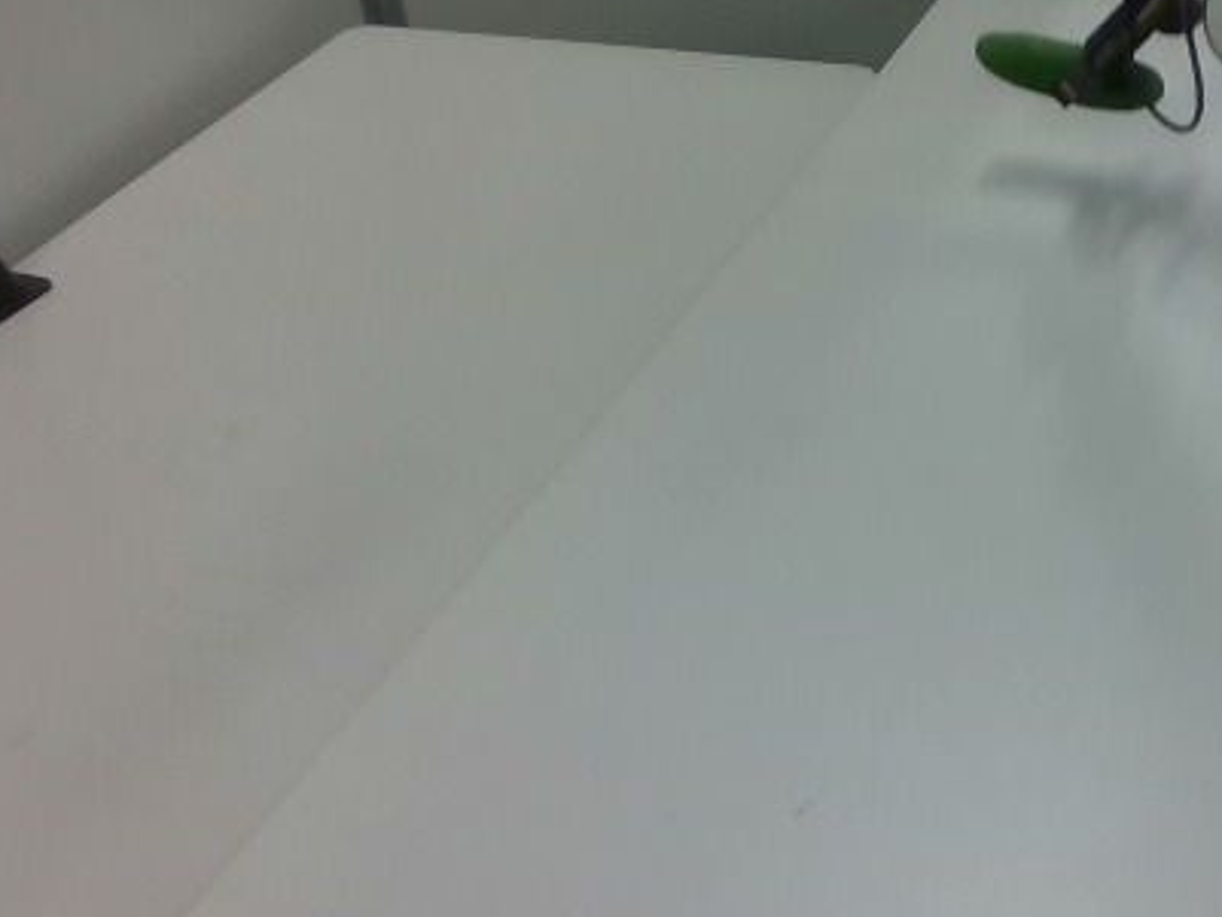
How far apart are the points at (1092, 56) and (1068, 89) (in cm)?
8.2
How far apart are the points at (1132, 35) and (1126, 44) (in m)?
0.008
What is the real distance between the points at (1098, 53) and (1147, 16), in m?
0.045
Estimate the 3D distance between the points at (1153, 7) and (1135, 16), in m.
0.019
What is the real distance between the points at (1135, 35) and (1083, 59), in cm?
4.3
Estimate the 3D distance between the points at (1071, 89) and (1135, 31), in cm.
9.4
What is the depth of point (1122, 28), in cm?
141.5
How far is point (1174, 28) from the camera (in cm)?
139.9
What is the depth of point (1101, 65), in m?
1.412
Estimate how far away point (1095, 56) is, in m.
1.410
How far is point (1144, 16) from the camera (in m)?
1.395
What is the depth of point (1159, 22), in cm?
139.4
